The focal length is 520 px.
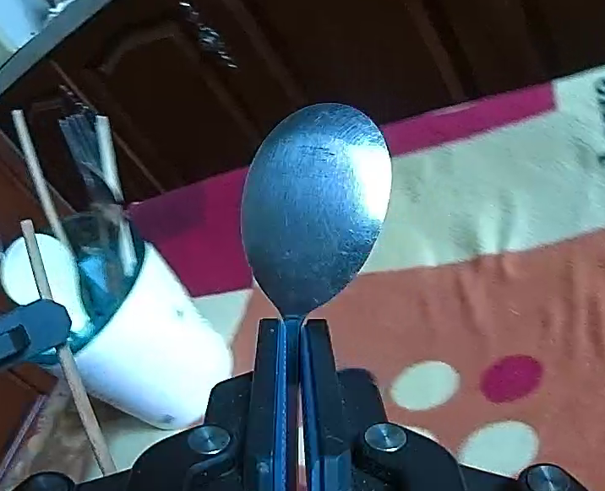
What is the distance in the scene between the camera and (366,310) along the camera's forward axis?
352 mm

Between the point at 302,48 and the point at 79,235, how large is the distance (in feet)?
1.80

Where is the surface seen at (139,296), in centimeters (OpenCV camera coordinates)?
(-10.0, 3.2, 31.0)

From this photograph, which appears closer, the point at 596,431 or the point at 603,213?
the point at 596,431

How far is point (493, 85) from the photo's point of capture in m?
0.73

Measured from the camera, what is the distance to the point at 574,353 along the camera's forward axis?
24.6 cm

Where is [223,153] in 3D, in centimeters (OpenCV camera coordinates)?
(-16.0, -18.6, 103.8)

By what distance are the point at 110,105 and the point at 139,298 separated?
0.84m

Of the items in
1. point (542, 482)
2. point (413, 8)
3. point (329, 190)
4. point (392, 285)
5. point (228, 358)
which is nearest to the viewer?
point (542, 482)

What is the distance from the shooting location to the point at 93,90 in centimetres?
100.7

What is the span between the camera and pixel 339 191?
0.397ft

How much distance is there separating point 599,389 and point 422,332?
4.66 inches

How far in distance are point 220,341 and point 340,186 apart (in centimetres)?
29.3

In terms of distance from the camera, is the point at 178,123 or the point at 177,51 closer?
the point at 177,51

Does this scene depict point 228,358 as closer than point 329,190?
No

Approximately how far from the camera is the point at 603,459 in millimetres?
199

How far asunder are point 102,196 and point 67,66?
85.0 centimetres

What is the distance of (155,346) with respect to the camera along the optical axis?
32.2cm

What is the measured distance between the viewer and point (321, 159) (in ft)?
0.40

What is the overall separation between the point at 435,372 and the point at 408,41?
0.58m

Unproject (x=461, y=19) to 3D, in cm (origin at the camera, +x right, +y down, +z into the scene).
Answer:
(23.0, -31.7, 66.9)

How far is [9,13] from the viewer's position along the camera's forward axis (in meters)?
1.23

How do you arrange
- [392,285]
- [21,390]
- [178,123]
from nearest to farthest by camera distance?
[392,285] < [178,123] < [21,390]
